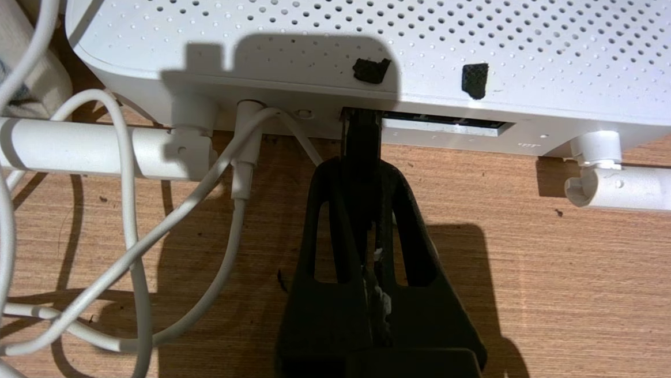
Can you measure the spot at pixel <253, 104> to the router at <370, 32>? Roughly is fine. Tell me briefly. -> The spot at pixel <253, 104> and the router at <370, 32> are 4 centimeters apart.
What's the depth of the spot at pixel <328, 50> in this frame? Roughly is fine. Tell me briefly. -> The spot at pixel <328, 50> lies at roughly 10 centimeters from the camera.
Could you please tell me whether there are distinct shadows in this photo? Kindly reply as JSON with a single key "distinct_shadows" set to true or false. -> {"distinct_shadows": true}
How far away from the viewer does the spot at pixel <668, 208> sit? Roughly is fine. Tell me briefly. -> Seen from the camera, the spot at pixel <668, 208> lies at a depth of 12 centimeters.
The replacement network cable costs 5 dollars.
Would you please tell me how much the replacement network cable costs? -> The replacement network cable costs 5 dollars.
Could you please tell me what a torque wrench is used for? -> A torque wrench is used to tighten bolts or nuts to a specific torque.
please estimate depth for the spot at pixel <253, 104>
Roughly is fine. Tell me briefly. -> Measured from the camera, the spot at pixel <253, 104> is 11 centimeters away.
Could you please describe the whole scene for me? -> A white device with small ventilation holes, which looks like a router, sits on a wood-grain surface. White cables loop around on the left, and white antenna-like pieces stick out at both sides. A black gripper reaches in from the bottom toward the ports on the device's edge.
